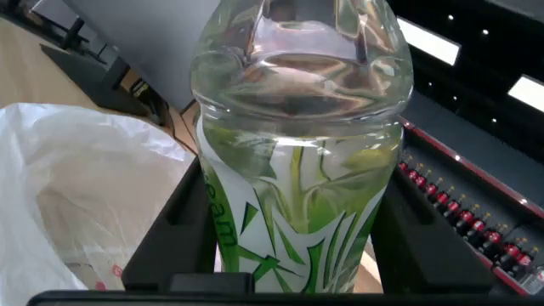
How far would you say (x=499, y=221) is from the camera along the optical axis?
5.260 feet

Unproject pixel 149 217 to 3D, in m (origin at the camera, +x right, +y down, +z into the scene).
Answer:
(-0.188, 0.100, 0.433)

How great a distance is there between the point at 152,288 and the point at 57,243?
0.316m

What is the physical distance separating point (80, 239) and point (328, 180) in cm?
35.3

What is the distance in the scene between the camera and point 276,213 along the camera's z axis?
0.078 meters

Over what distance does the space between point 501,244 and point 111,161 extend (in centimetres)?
188.1

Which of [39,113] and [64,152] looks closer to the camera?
[39,113]

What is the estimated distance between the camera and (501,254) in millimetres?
1481

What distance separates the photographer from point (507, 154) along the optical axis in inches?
72.63

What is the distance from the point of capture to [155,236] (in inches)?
3.01

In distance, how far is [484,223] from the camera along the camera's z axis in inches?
63.24

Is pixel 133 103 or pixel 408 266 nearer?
pixel 408 266

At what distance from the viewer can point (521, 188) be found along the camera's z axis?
1.711m

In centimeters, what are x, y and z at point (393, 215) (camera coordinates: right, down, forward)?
(3.7, 1.9, 8.5)

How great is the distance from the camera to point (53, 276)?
239mm

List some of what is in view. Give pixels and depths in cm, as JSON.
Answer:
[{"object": "bottle", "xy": [299, 170], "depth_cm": 7.3}]

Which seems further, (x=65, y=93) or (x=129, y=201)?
(x=65, y=93)

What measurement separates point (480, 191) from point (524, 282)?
520 millimetres
